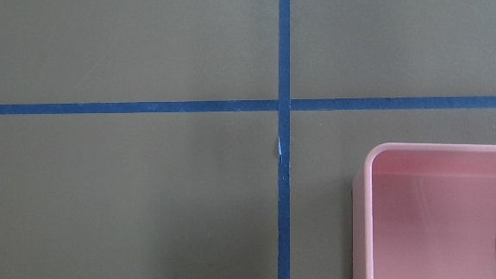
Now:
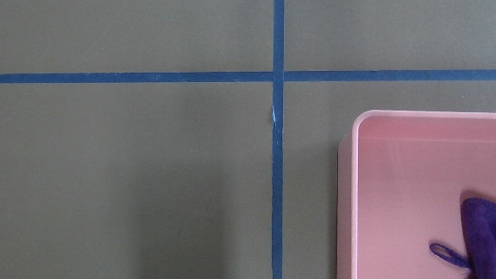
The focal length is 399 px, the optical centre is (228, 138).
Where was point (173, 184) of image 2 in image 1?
[169, 224]
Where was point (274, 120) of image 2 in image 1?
[280, 153]
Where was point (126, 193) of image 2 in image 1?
[117, 233]
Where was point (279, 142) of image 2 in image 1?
[285, 178]
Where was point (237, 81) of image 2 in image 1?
[239, 111]
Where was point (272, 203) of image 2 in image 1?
[278, 246]
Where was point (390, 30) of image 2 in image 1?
[407, 54]
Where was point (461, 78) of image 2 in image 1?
[490, 105]
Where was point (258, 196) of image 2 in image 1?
[262, 238]
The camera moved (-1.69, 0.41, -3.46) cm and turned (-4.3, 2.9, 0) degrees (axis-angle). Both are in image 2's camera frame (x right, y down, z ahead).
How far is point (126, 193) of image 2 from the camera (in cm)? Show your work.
Match in image 1: (117, 233)
Lens distortion: small
With the camera's turn undone = (117, 233) rotated by (4.3, -2.9, 0) degrees = (97, 203)
Shift in x = 97 - 126 = -29 px
Pixels from centre = 97 - 228 = -131 px
Depth = (focal length × move right - pixels from centre × move ahead) / shift = (399 × (-1.69) - (-131) × (-3.46)) / (-29) = (-674.31 - 453.26) / (-29) = -1127.57 / (-29) = 38.9 cm
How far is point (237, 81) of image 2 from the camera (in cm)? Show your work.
Match in image 1: (239, 111)
Lens distortion: small
With the camera's turn undone = (239, 111) rotated by (4.3, -2.9, 0) degrees = (219, 81)
Shift in x = 219 - 237 = -18 px
Pixels from centre = 219 - 228 = -9 px
Depth = (focal length × move right - pixels from centre × move ahead) / shift = (399 × (-1.69) - (-9) × (-3.46)) / (-18) = (-674.31 - 31.14) / (-18) = -705.45 / (-18) = 39.2 cm
